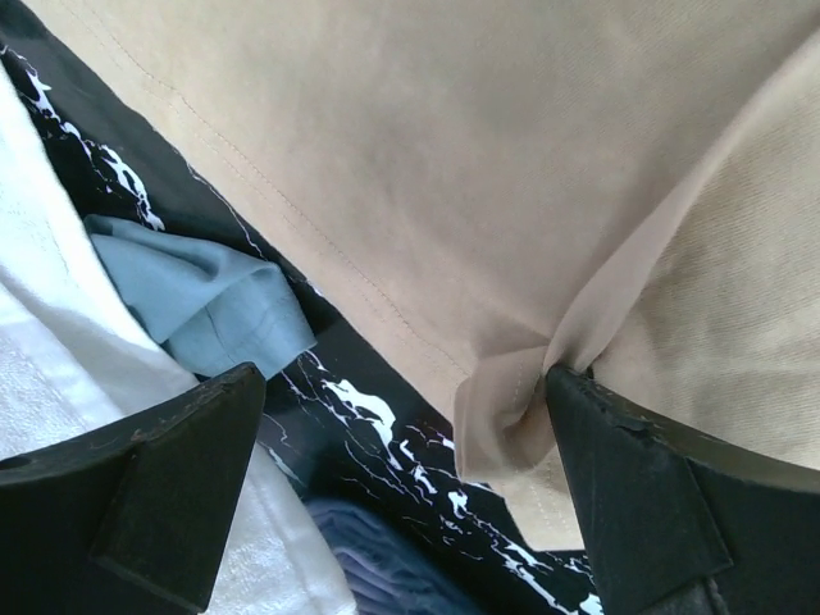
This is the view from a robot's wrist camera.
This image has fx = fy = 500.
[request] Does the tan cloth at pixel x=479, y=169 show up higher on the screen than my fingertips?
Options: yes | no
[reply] yes
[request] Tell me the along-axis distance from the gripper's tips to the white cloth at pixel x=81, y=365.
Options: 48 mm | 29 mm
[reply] 48 mm
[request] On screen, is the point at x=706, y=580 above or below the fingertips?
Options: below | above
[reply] below
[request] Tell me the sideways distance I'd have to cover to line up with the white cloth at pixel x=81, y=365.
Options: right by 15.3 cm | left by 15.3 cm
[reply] left by 15.3 cm
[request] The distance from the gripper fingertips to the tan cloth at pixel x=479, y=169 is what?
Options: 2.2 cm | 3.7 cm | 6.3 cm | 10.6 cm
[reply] 6.3 cm
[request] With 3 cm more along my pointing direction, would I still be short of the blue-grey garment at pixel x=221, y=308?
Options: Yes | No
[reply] Yes
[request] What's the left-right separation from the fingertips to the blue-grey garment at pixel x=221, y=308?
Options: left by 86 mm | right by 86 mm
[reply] left by 86 mm
